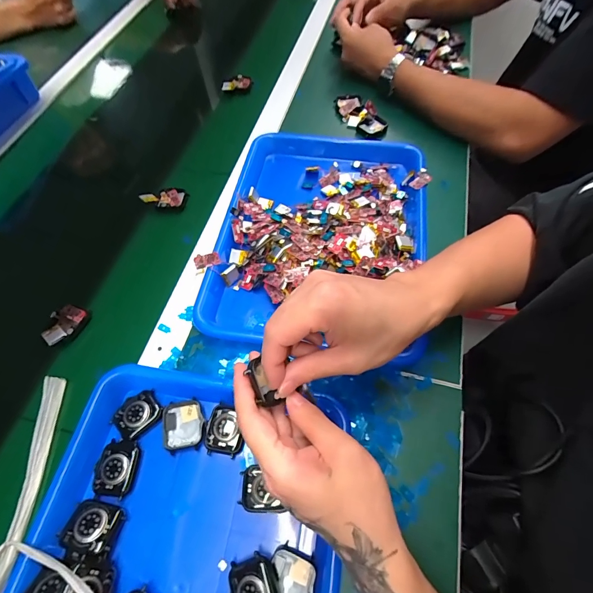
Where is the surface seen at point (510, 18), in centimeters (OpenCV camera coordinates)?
(43.8, -56.9, 70.5)

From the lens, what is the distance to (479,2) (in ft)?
2.19

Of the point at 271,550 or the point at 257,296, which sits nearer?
the point at 271,550

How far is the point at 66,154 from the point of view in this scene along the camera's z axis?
106.6 centimetres

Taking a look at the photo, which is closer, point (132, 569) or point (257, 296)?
point (132, 569)

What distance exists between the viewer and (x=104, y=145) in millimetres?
1127

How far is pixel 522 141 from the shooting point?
47.4 cm

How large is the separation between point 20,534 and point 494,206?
0.86m

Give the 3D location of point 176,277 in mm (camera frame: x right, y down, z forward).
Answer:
(-159, -25, 456)

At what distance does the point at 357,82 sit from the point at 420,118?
5.27 inches

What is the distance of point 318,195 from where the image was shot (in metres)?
0.49

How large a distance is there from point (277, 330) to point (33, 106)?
0.71 metres

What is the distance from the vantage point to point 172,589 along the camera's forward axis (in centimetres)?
27.7

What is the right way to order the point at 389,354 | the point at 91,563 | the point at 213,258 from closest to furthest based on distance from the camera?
the point at 389,354
the point at 91,563
the point at 213,258

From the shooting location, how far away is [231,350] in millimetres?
381

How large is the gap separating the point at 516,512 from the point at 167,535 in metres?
0.32

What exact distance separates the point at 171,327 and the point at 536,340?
1.226 ft

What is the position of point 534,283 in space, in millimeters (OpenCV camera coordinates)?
(226, -12, 327)

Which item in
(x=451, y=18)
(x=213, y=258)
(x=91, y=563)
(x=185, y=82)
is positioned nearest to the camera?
(x=91, y=563)

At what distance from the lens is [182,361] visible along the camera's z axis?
376 millimetres

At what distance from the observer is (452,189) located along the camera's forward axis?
0.59 meters

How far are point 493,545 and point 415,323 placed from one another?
0.915ft
